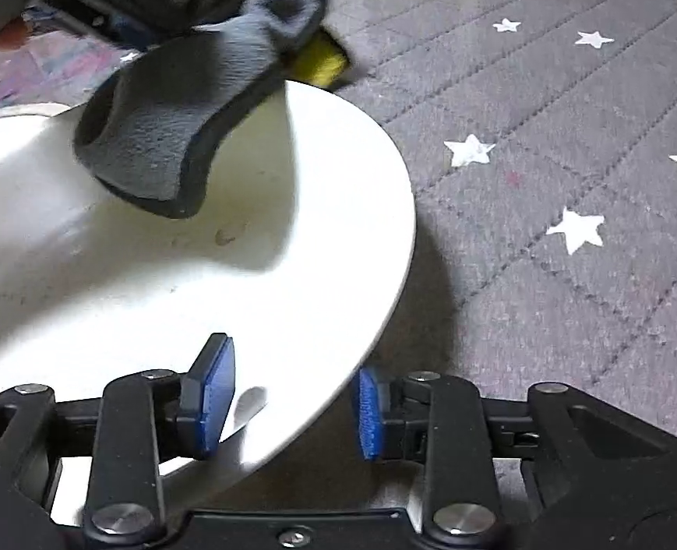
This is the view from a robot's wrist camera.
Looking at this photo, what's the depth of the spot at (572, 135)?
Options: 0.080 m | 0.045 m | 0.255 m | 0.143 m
0.255 m
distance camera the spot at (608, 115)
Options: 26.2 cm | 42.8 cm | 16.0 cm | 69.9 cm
26.2 cm
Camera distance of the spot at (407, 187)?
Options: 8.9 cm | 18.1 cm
18.1 cm
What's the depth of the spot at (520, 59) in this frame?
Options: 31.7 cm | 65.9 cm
31.7 cm
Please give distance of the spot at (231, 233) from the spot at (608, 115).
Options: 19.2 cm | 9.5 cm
19.2 cm
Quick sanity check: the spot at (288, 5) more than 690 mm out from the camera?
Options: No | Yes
No
